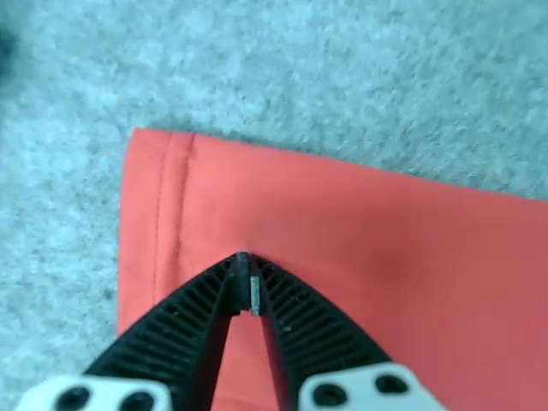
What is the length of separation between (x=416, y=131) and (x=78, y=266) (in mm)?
126

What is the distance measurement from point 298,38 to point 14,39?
0.277 ft

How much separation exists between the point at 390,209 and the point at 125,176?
0.290 ft

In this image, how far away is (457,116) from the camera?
0.427ft

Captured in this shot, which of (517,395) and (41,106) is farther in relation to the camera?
(517,395)

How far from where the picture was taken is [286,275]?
11.4cm

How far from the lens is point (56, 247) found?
0.444ft

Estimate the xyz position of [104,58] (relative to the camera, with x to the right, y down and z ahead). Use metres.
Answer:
(-0.048, -0.043, 0.118)

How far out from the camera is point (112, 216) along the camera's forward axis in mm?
133

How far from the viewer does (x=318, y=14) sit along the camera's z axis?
11.8cm

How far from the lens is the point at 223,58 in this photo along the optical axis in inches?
4.72

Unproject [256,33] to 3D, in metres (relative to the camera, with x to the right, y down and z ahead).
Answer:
(-0.002, -0.051, 0.119)

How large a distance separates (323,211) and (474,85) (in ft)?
0.210

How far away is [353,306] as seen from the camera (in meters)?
0.136

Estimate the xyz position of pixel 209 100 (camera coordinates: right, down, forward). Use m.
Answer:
(-0.017, -0.032, 0.123)

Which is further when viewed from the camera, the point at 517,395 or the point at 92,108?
the point at 517,395

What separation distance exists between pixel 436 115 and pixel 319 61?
0.142 feet

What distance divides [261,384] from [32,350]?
8.7 cm

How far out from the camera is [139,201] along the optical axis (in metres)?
0.130

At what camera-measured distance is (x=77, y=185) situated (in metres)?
0.129
